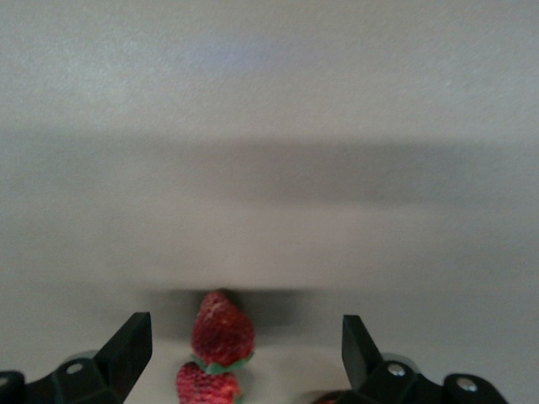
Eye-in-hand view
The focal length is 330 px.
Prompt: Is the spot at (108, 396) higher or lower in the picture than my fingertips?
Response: lower

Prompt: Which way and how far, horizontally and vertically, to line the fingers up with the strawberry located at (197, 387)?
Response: 2.7 cm left / 3.5 cm down

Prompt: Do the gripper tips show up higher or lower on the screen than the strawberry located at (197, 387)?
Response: higher

